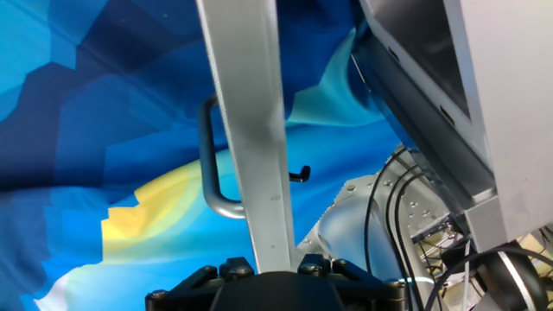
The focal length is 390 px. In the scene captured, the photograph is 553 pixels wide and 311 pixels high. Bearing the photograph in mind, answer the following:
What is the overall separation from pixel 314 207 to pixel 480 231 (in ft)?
1.175

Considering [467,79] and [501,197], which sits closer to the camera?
[467,79]

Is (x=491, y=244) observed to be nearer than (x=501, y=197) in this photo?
No

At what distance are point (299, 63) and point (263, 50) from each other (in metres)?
0.319

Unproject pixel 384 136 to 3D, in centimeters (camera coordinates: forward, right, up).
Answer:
(56.4, 15.1, 3.5)

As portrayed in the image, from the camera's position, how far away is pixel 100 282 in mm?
681

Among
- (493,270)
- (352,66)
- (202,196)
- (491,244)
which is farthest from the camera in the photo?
(493,270)

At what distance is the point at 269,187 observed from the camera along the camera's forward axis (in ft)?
0.656

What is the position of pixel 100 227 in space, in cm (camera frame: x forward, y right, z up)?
(59.1, -27.0, -10.0)

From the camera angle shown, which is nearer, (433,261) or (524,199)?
(524,199)

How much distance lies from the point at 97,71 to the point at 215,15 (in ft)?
1.090

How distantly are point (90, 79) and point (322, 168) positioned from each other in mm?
329

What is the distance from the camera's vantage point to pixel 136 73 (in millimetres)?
435

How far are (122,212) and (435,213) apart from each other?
56.6 centimetres

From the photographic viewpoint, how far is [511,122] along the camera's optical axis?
8.71 inches

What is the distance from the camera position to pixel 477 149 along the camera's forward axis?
11.07 inches

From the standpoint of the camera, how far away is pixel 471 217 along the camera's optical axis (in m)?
0.283

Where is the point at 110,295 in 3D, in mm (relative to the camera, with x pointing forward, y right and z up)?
(716, -310, -246)

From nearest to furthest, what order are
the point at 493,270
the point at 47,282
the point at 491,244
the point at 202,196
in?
the point at 491,244 < the point at 202,196 < the point at 47,282 < the point at 493,270

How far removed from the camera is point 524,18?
6.89 inches

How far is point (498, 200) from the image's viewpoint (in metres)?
0.274

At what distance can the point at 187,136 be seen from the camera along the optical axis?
1.660ft

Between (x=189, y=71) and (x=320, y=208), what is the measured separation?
0.321 metres
